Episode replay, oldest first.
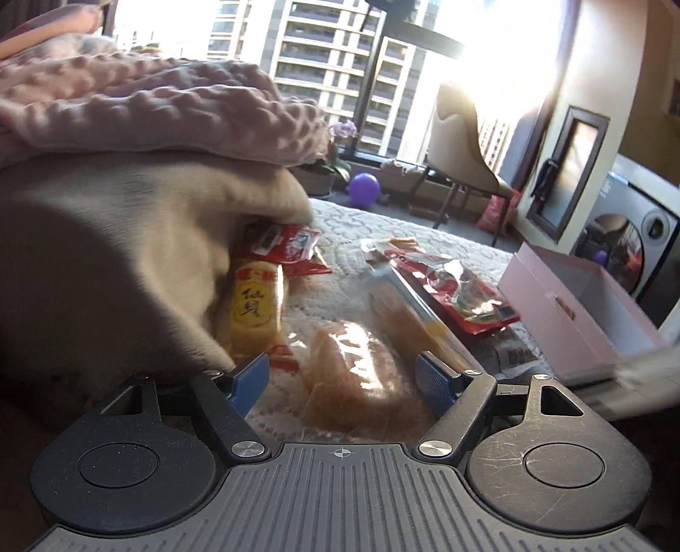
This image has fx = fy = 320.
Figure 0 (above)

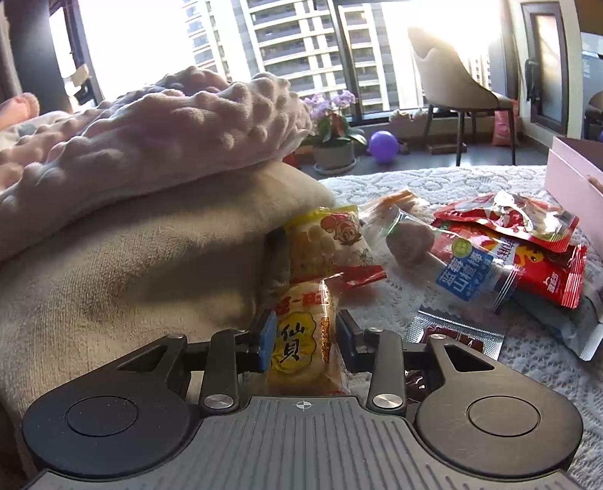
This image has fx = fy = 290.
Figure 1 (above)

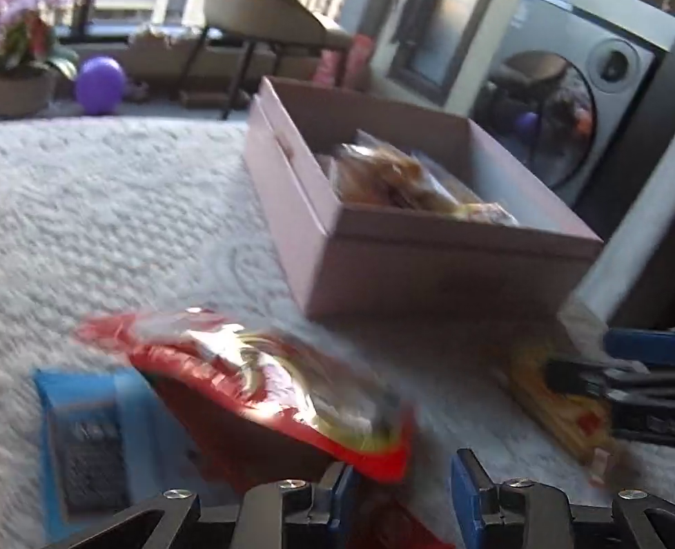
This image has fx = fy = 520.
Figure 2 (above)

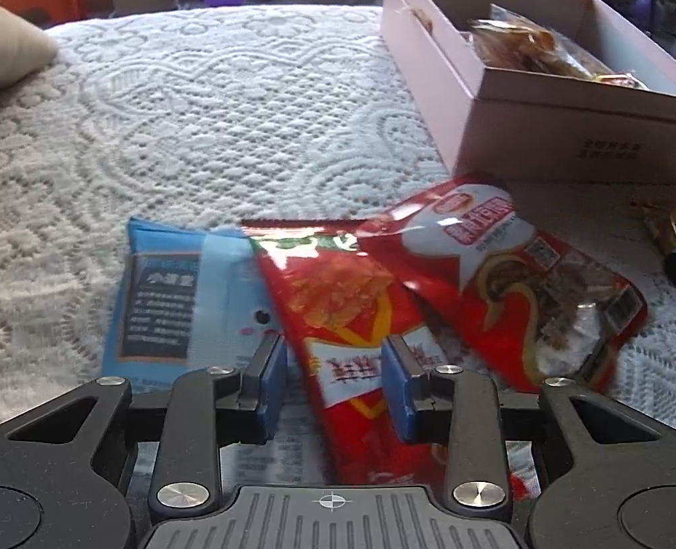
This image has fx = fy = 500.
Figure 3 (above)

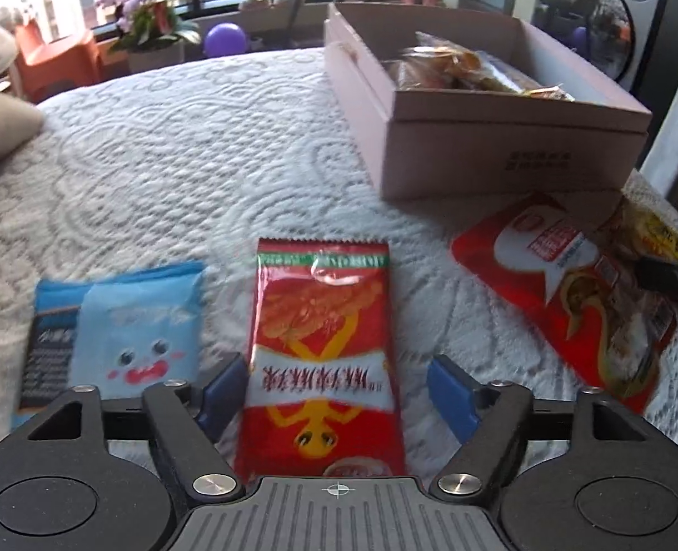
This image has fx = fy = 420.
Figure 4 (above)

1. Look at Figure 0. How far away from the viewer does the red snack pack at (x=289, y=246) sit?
It's 10.9 in away.
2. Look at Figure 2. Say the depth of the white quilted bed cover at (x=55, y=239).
It's about 10.4 in away.
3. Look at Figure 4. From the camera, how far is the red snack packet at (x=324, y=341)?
About 6.1 in from the camera.
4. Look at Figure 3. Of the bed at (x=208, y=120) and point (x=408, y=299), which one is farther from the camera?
That would be the bed at (x=208, y=120).
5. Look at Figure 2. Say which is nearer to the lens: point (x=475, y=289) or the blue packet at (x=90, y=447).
Should be the blue packet at (x=90, y=447).
